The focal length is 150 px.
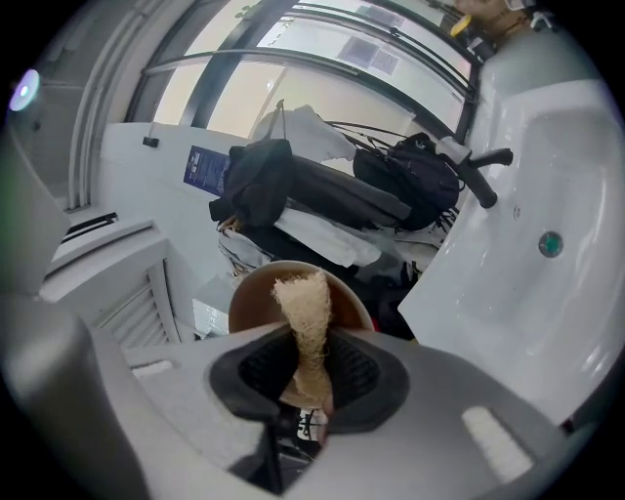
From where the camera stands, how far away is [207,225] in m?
1.05

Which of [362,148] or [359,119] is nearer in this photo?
[362,148]

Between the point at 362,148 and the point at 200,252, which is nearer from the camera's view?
the point at 362,148

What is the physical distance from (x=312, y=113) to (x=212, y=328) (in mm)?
1642

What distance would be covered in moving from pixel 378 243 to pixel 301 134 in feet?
2.90

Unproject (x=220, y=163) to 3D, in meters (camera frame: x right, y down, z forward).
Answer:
(-0.677, -0.619, 0.861)

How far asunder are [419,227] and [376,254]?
353 millimetres

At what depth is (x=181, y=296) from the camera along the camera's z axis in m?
1.40

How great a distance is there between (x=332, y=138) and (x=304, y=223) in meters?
0.44

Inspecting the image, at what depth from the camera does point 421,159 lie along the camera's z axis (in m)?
0.54

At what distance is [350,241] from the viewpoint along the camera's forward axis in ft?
1.94

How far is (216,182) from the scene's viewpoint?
2.997 ft

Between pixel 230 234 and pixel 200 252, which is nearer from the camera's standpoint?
pixel 230 234

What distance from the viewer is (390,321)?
737mm

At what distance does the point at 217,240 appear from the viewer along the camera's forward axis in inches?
43.11

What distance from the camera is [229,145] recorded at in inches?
31.91

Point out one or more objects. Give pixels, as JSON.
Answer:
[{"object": "drain", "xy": [551, 242]}]

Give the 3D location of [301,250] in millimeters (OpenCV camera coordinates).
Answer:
(-57, 5, 641)
